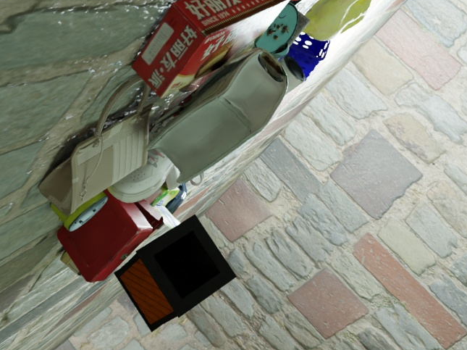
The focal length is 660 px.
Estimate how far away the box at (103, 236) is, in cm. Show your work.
Edges: (71, 268), (139, 202)
Actual size ~ 17.7 cm
Apparent size = sqrt((139 - 71)**2 + (268 - 202)**2) = 95 px
Depth = focal length * actual size / apparent size = 660 * 17.7 / 95 = 123.0 cm
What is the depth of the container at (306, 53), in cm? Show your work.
Edges: (328, 40), (296, 76)
Actual size ~ 10.1 cm
Apparent size = sqrt((328 - 296)**2 + (76 - 40)**2) = 48 px
Depth = focal length * actual size / apparent size = 660 * 10.1 / 48 = 138.9 cm
